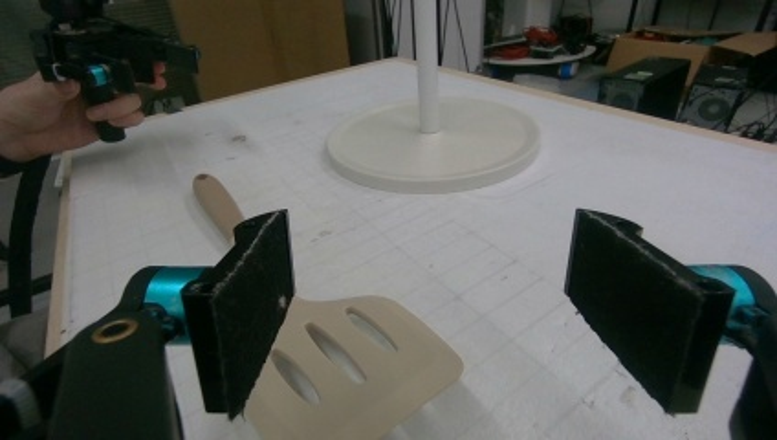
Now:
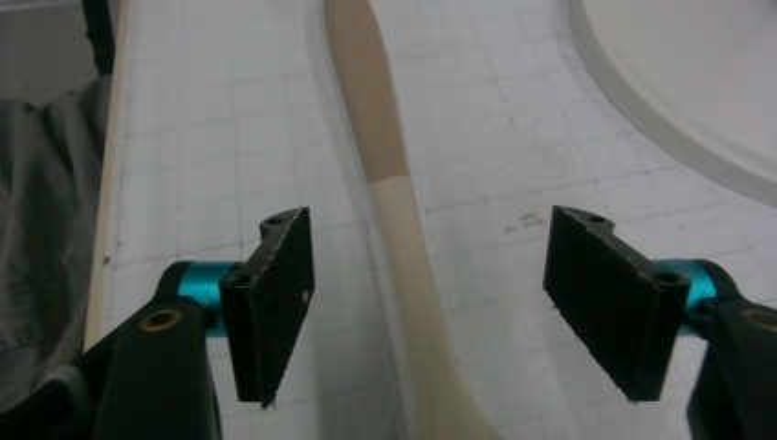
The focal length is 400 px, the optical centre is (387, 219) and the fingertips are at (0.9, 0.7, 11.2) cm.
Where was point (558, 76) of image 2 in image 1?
[329, 183]
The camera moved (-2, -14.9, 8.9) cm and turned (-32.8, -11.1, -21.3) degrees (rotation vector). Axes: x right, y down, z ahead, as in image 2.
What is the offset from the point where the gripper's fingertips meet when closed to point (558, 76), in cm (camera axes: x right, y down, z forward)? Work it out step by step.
Match in image 1: (329, 183)
Lens distortion: small
Without the rotation = (329, 183) rotated by (32.8, 11.1, 21.3) degrees = (475, -96)
Disparity in y = -96 − 76 = -172 px
Pixels from centre = -96 − 219 = -315 px
Depth = (focal length × move down − pixels from centre × move ahead) ÷ disparity = (400 × (-14.9) − (-315) × 8.9) ÷ (-172) = (-5960 − (-2803.5)) ÷ (-172) = -3156.5 ÷ (-172) = 18.4 cm
Right of the camera = (x − centre x) × depth ÷ focal length = (558 − 387) × 18.4 ÷ 400 = 7.9 cm
Down from the camera = (y − centre y) × depth ÷ focal length = (76 − 219) × 18.4 ÷ 400 = -6.6 cm
Offset = (right, down, depth) − fingertips = (7.9, -6.6, 18.4) − (0.9, 0.7, 11.2) = (7.0, -7.3, 7.2) cm
Is that point where the fingertips would close? no
